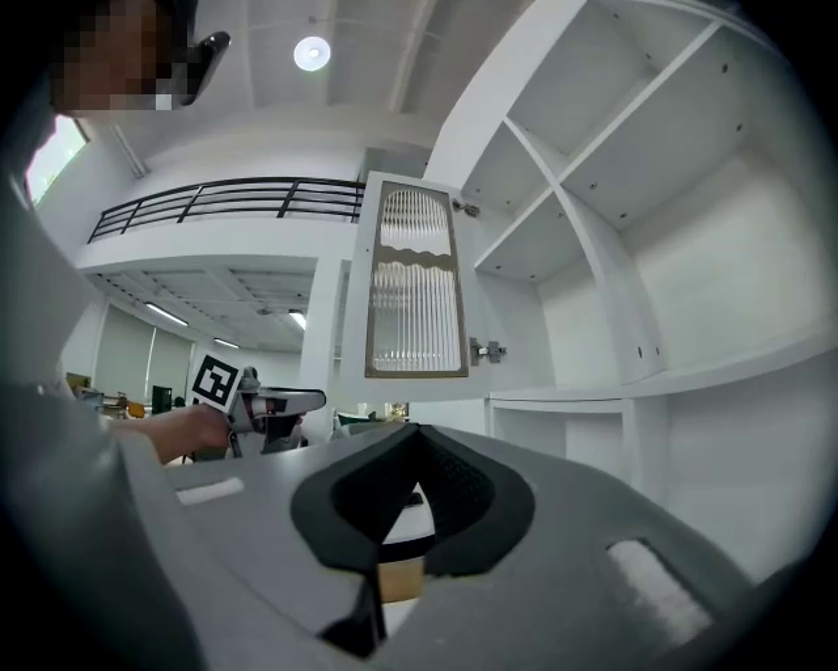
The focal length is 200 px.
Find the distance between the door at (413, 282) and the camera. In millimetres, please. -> 431
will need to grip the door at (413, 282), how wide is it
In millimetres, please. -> 297
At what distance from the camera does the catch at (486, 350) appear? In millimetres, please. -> 425
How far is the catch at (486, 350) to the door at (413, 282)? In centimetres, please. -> 22.2
